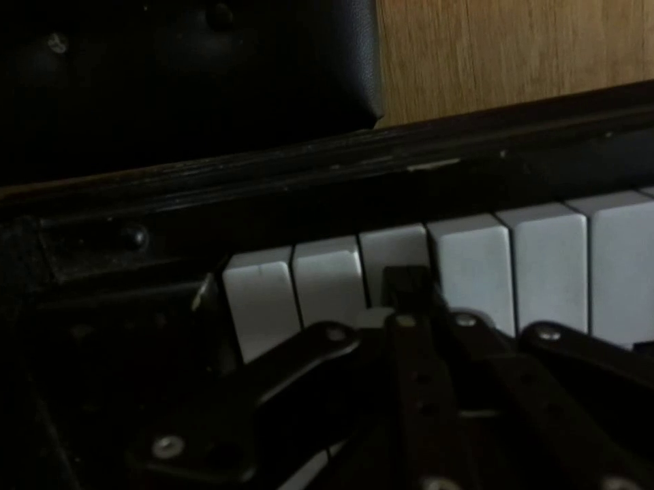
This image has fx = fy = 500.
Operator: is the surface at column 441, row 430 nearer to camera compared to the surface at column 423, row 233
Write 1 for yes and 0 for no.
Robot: 1
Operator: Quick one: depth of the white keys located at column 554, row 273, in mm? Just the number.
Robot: 161
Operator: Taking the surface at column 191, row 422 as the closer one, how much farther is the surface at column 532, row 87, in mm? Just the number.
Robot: 769
